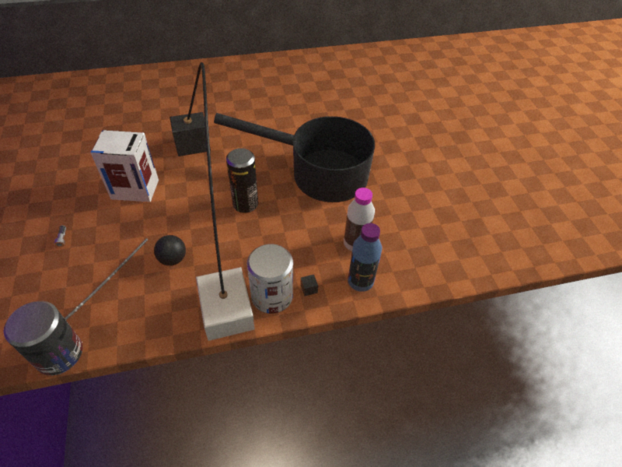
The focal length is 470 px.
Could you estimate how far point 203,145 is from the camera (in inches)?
41.82

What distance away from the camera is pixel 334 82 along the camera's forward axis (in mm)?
1273

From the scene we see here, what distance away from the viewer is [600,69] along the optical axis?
1.352 metres

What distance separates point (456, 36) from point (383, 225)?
0.821 m

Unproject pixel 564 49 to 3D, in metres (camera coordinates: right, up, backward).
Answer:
(0.763, 0.553, -1.417)

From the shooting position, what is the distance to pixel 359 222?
846 millimetres

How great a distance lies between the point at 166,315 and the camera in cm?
81.5

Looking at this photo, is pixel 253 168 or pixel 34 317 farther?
pixel 253 168

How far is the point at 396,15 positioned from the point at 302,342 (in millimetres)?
1034

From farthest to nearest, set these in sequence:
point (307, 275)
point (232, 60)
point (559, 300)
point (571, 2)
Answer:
point (559, 300) > point (571, 2) > point (232, 60) > point (307, 275)

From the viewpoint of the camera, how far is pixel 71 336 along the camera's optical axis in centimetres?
72.7

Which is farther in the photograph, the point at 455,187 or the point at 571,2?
the point at 571,2

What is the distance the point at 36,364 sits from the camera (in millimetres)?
708

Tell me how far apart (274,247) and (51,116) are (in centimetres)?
74.4

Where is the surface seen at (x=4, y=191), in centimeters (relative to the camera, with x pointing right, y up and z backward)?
(-64.1, 8.7, -98.5)

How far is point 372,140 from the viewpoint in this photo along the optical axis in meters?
0.988

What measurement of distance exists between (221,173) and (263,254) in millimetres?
338

